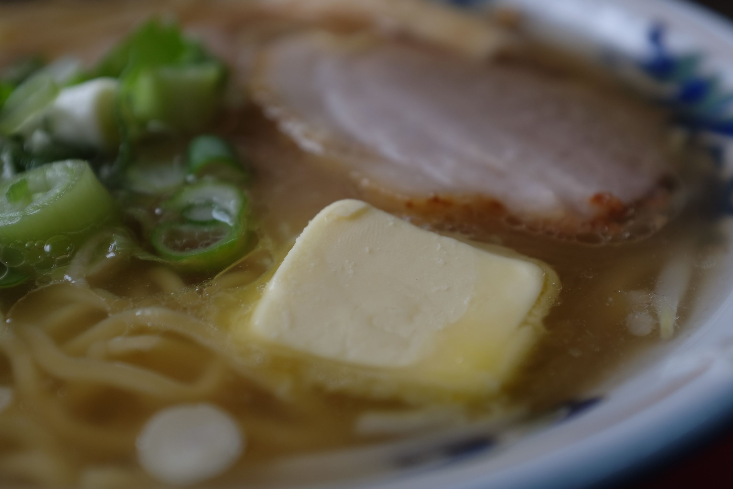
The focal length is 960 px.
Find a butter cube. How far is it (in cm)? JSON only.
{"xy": [403, 301], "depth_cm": 11.5}
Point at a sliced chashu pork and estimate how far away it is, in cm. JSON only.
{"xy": [472, 135], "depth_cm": 14.4}
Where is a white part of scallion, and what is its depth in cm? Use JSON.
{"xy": [85, 114], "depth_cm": 14.0}
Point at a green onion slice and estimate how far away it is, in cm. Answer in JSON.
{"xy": [174, 96], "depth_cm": 14.8}
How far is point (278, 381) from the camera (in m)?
0.114
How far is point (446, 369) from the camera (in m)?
0.111
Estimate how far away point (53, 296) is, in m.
0.123
